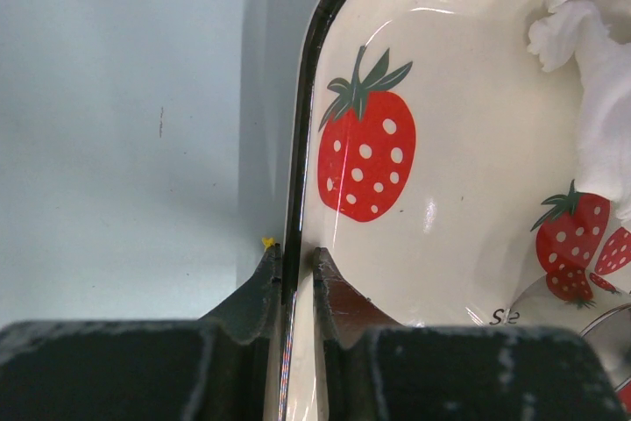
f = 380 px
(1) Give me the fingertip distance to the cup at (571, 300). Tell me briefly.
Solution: That's about 14.3 centimetres.
